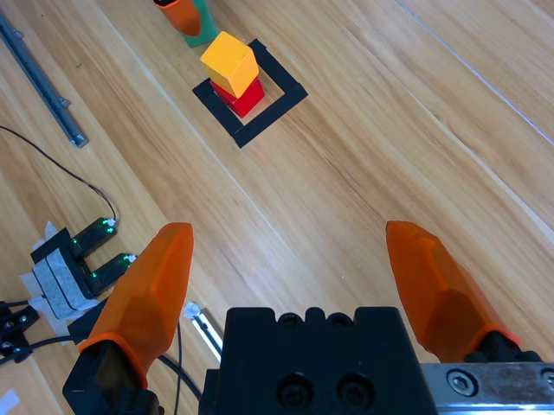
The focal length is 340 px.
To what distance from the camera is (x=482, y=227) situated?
1.143 feet

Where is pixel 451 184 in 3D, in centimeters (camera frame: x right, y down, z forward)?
(18.6, -3.2, 36.0)

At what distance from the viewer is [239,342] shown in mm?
75

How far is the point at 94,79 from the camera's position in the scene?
1.449ft

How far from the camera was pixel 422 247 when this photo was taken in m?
0.117

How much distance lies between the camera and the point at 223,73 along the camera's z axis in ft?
1.072

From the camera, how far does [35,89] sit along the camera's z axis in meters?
0.452

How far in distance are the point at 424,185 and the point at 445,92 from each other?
11.0 cm

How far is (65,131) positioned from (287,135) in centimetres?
27.7

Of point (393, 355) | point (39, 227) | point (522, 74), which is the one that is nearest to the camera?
point (393, 355)

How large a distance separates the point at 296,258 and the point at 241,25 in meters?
0.298

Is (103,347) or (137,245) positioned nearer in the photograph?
(103,347)

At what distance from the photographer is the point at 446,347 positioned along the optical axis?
10.5cm

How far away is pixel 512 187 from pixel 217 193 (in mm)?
317

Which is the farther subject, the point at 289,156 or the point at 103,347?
the point at 289,156

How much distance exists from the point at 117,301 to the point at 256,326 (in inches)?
1.68

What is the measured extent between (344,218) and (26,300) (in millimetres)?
390

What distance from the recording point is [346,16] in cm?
40.6

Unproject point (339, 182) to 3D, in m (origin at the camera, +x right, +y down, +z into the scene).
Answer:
(0.070, -0.035, 0.377)

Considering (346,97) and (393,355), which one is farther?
(346,97)

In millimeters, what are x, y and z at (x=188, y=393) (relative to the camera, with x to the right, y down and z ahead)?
(-96, 193, 363)

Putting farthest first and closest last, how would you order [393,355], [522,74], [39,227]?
[39,227]
[522,74]
[393,355]

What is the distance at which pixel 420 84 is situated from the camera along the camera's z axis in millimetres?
381
